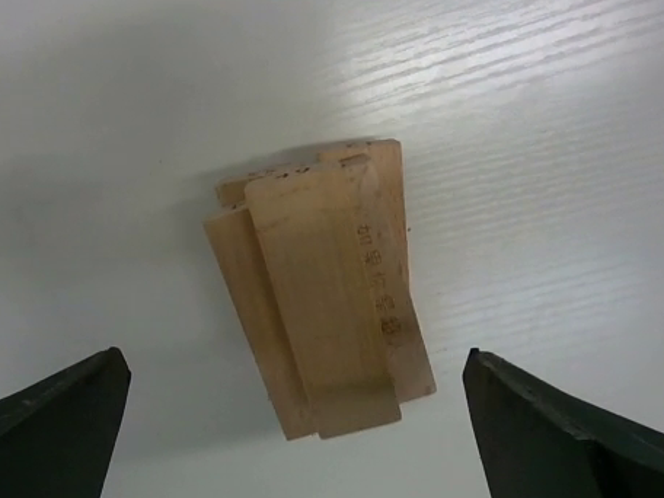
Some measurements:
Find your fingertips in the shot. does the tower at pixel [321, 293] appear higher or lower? Higher.
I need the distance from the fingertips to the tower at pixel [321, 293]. 0.9 in.
